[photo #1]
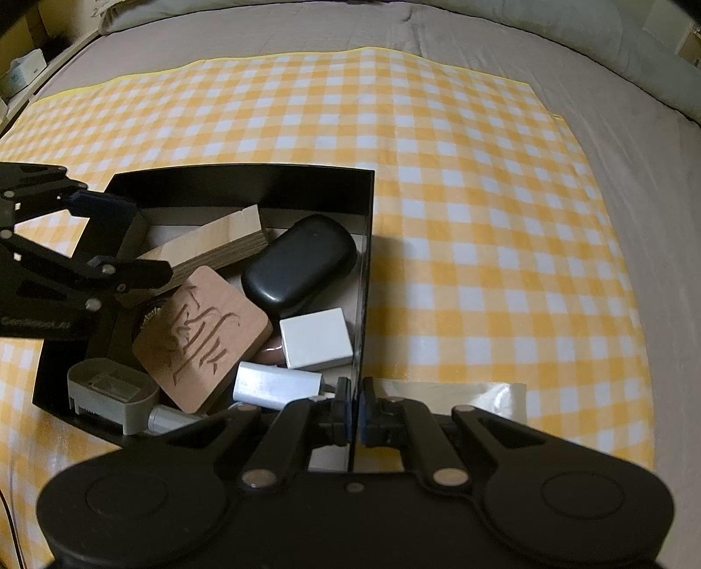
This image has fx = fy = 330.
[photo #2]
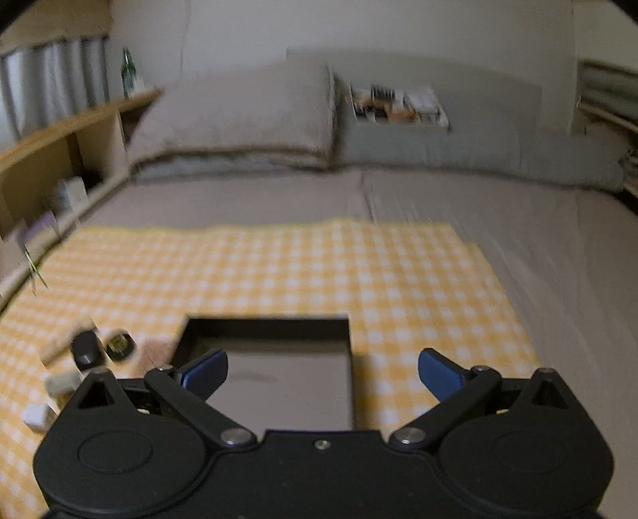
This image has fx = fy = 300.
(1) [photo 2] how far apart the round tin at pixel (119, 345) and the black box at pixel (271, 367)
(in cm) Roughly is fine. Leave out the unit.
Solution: 24
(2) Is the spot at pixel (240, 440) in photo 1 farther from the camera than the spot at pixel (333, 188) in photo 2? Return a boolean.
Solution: False
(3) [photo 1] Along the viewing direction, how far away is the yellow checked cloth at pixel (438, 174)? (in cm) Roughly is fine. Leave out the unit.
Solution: 27
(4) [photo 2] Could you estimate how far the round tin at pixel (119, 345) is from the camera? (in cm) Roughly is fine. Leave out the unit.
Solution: 35
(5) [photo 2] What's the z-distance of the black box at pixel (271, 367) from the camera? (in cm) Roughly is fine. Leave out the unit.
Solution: 35
